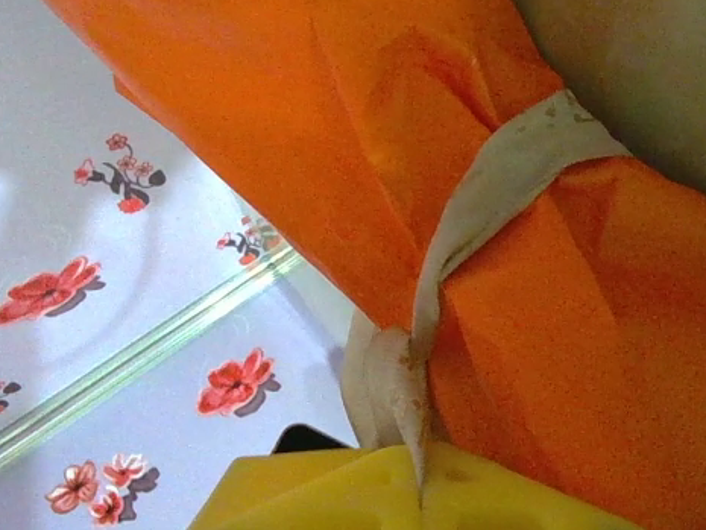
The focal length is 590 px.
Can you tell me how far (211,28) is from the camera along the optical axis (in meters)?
0.099

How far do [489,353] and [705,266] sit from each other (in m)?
0.035

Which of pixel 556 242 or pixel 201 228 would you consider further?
pixel 201 228

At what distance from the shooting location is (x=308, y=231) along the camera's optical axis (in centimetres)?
10.9

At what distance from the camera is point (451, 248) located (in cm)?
8.8

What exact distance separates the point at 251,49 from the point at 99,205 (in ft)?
1.990

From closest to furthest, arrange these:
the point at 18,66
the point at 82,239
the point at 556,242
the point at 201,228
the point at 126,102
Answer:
the point at 556,242 < the point at 18,66 < the point at 126,102 < the point at 82,239 < the point at 201,228

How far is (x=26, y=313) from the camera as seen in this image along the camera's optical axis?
2.315 feet

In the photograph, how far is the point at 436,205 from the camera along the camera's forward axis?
0.295 ft

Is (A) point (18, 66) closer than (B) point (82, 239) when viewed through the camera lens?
Yes

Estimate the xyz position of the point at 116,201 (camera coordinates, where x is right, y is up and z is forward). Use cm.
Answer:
(-25.3, 6.9, 65.6)

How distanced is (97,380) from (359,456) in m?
0.863

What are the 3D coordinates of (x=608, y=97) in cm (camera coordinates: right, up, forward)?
(4.6, 3.0, 10.2)

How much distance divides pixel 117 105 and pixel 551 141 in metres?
0.559

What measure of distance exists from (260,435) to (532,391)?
796mm

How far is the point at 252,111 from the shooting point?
104 mm

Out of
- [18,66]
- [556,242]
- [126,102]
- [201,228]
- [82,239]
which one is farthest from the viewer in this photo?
[201,228]

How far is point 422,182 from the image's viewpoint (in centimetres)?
8.9

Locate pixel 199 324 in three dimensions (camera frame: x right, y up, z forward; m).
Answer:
(-0.223, -0.086, 0.897)

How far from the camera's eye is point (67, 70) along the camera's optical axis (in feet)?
1.686

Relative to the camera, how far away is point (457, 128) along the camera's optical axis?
8.7 cm

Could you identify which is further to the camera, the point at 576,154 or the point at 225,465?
the point at 225,465

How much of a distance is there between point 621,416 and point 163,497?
83.5cm
